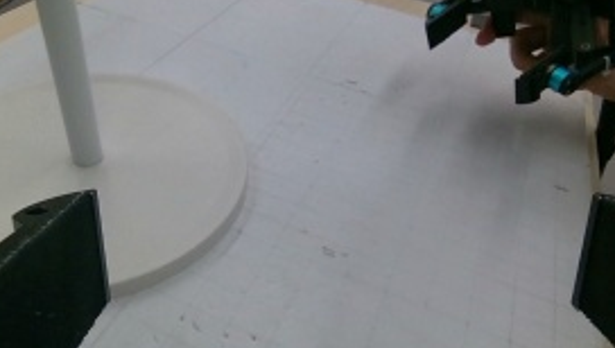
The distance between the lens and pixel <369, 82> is 45.8cm.
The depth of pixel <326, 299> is 27.5cm.
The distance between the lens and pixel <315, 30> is 52.5cm.
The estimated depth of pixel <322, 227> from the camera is 31.5cm.
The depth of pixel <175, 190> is 30.6cm.
